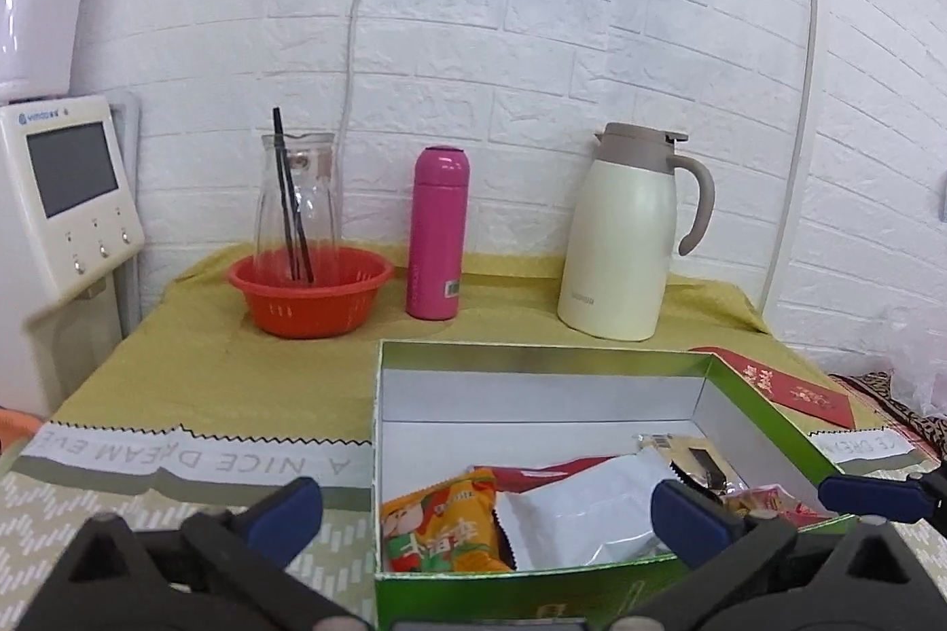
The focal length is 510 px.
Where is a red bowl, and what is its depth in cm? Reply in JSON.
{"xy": [284, 311], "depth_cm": 47.0}
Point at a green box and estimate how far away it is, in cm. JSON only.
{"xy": [454, 406], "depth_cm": 38.4}
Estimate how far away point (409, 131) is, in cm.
57.6
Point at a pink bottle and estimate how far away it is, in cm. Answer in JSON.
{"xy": [439, 201], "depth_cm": 53.6}
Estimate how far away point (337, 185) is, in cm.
58.5
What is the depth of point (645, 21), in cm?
54.5
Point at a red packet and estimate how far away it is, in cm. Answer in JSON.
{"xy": [806, 397], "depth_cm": 51.0}
